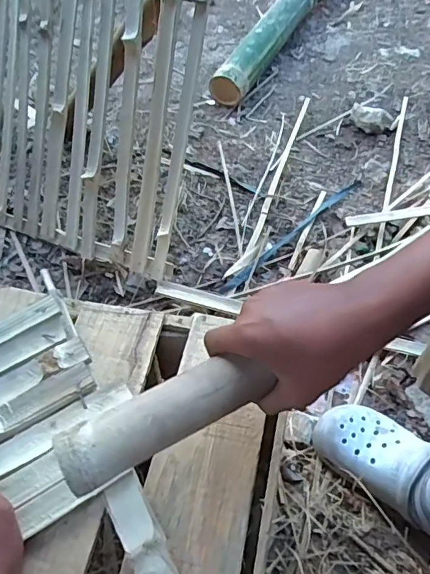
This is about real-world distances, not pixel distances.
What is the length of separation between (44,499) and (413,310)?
1.047ft

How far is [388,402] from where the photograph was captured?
2.565ft

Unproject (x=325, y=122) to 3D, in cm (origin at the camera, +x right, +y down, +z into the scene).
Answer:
(26.2, -39.1, 117.0)

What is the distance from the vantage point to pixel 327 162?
1100 mm

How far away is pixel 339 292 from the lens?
1.181ft

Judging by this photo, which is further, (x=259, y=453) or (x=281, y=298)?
(x=259, y=453)

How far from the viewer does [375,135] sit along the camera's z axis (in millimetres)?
1122

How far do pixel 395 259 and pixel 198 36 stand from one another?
55.9 cm

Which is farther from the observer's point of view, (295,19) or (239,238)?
(295,19)

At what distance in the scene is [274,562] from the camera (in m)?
0.666

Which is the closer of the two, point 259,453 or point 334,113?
point 259,453

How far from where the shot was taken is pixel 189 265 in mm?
960

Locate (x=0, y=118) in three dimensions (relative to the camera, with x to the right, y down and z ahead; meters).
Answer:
(-0.435, -0.342, 0.983)

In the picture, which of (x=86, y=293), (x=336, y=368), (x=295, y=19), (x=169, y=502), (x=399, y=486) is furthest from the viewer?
(x=295, y=19)

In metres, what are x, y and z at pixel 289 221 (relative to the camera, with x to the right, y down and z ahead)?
(0.152, -0.134, 1.008)

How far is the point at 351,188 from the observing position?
3.426 feet

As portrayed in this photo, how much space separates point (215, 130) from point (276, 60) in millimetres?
322

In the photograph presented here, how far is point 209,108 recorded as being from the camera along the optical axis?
4.030 ft

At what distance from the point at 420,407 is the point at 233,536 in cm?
49.1

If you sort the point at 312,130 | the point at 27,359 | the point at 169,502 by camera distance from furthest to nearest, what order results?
the point at 312,130, the point at 27,359, the point at 169,502

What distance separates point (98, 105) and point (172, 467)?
0.681m

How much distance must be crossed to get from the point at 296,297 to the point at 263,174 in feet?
2.553

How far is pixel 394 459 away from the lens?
0.682 metres
